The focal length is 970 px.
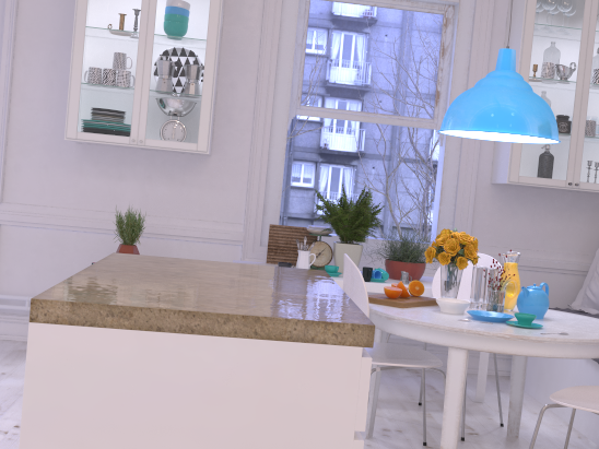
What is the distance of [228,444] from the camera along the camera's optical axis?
1883 mm

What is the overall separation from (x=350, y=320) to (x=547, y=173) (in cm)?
418

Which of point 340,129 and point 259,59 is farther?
point 340,129

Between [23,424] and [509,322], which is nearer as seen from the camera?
[23,424]

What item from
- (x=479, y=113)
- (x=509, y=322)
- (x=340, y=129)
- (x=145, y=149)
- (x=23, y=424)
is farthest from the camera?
(x=340, y=129)

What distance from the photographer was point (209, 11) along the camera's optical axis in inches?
223

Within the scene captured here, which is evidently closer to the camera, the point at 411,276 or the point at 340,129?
the point at 411,276

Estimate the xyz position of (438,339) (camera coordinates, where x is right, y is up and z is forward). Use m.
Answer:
(0.53, -0.43, 3.64)

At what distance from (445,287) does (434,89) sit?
2347 millimetres

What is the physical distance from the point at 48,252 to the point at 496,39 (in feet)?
10.2

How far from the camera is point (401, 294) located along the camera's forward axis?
4215 millimetres

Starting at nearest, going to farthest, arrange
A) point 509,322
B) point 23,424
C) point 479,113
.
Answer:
point 23,424, point 509,322, point 479,113

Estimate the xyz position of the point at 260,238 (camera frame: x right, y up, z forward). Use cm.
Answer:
(-24, -9, 618)

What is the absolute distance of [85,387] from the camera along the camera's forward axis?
186 centimetres

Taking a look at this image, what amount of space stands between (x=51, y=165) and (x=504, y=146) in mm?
2787

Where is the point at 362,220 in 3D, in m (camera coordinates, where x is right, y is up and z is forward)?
(0.36, 0.03, 5.57)

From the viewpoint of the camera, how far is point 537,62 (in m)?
5.80

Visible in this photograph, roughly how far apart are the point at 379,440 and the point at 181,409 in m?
2.58

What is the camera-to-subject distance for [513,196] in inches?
245

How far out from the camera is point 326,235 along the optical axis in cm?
570

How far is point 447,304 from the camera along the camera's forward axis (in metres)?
3.99

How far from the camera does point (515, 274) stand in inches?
168

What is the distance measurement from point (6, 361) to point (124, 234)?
932mm
